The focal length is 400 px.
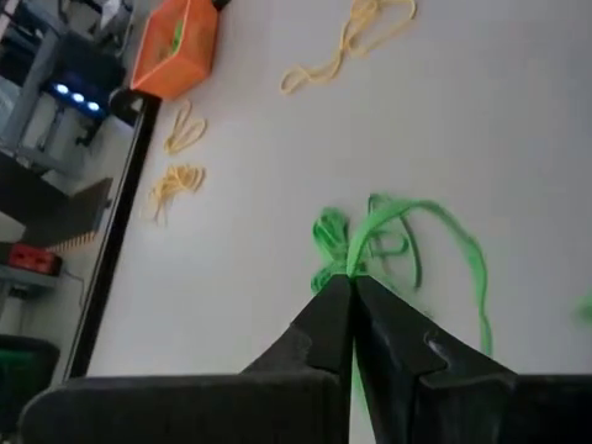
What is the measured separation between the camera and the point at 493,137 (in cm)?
25.5

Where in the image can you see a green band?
[407,236]

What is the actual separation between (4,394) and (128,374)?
8.442ft

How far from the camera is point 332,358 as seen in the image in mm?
62

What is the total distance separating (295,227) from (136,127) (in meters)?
0.394

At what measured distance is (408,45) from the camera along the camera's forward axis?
1.091 ft

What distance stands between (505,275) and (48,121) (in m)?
3.866

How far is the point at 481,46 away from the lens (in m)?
0.286

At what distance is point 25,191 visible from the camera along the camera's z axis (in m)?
3.180

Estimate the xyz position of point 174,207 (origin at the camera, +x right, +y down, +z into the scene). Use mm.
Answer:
(-144, -17, 484)

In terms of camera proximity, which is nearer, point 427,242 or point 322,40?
point 427,242

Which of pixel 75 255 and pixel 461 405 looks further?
pixel 75 255

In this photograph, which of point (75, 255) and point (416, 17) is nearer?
point (416, 17)

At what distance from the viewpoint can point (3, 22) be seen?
116.65 inches

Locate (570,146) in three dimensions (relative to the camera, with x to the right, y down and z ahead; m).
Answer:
(0.159, -0.044, 0.223)

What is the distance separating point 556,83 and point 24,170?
3.591m

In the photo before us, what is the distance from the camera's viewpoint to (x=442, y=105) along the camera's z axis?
11.41 inches

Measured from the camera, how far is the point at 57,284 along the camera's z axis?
2.804 meters
